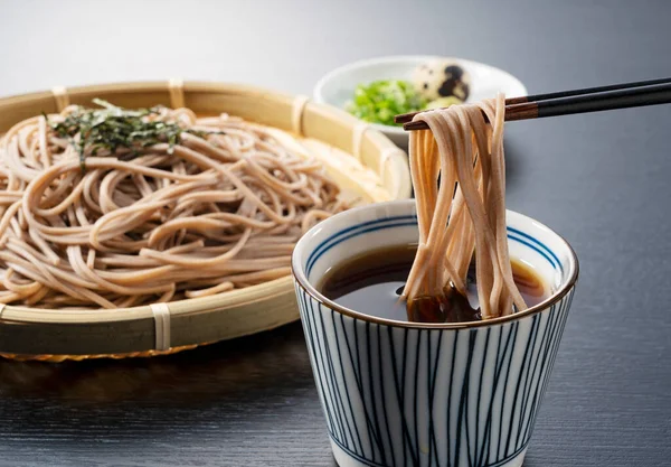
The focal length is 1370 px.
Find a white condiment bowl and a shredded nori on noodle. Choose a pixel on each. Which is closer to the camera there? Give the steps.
White condiment bowl: at (404, 71), depth ~ 71.0 cm
Shredded nori on noodle: at (117, 130), depth ~ 52.1 cm
Comparison: 52.1 < 71.0
Answer: shredded nori on noodle
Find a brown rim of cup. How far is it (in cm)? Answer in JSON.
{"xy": [445, 325], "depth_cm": 34.8}
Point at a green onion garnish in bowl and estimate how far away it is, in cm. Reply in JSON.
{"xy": [384, 101], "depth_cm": 65.8}
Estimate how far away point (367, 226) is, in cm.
40.1
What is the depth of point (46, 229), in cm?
49.0
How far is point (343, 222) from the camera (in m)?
0.396
